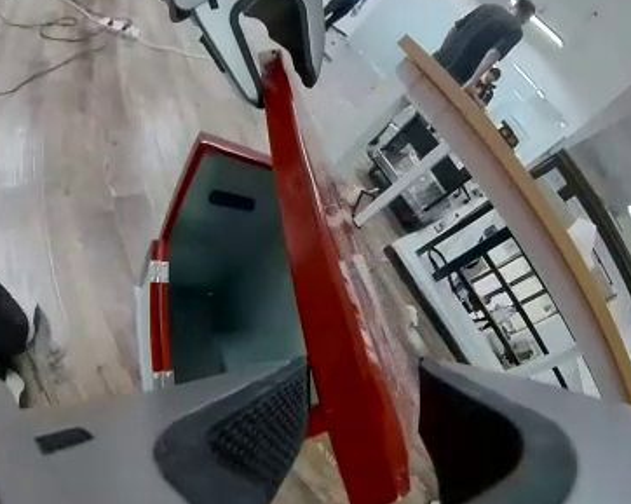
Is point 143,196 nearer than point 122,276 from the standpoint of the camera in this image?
No

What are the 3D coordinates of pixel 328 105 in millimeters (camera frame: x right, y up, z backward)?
(80, 1290, -2130)

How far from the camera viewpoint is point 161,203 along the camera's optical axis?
0.81 m

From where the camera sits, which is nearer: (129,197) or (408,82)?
(408,82)

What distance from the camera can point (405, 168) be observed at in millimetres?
1604

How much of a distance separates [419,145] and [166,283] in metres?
1.52

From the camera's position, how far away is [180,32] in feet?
4.38

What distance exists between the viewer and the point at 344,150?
0.50 metres

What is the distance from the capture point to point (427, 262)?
1451 millimetres

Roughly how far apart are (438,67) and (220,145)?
34.9 cm

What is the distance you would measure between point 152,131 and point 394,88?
0.94 meters

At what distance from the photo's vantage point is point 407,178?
114.1 centimetres

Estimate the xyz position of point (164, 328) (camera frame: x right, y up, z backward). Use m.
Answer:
(-0.222, -0.112, -0.368)

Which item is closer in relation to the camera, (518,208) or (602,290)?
(518,208)

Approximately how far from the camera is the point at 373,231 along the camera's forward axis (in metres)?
1.48

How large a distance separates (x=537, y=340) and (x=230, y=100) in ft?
6.96

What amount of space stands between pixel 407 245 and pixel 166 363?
4.358 ft

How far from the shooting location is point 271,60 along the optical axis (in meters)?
0.22

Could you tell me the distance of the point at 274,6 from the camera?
187 mm

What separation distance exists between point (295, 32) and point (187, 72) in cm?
142.6

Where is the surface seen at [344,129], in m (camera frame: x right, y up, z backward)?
(0.051, 0.241, -0.487)

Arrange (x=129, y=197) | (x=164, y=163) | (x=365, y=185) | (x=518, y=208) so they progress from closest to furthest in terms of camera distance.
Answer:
(x=518, y=208) → (x=129, y=197) → (x=164, y=163) → (x=365, y=185)

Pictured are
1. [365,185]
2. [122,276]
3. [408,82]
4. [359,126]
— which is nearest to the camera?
[408,82]
